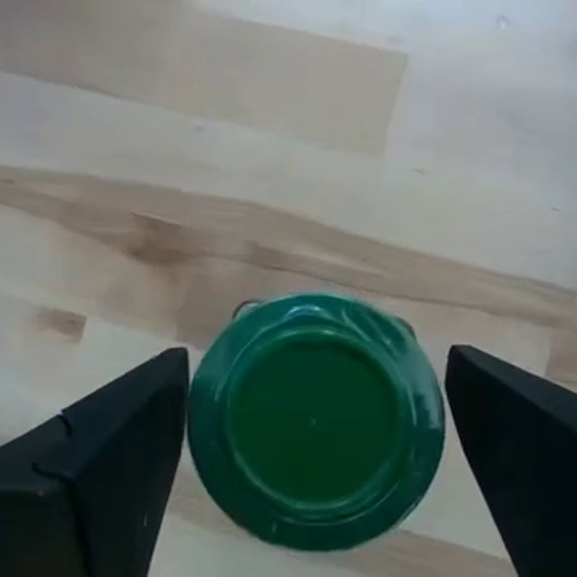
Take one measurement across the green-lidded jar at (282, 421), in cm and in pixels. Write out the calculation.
Real size ≈ 4.4 cm
Opposite edges: (189, 421), (443, 421)
Apparent size = 443 - 189 = 254 px
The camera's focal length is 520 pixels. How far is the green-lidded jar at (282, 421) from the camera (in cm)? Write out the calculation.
Distance from the camera = focal length × real size / apparent size = 520 × 4.4 / 254 = 9.0 cm
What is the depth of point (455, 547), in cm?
18.7
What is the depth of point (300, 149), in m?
0.20
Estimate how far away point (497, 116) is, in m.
0.20
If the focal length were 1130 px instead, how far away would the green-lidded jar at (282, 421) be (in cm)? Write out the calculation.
Distance from the camera = focal length × real size / apparent size = 1130 × 4.4 / 254 = 19.6 cm
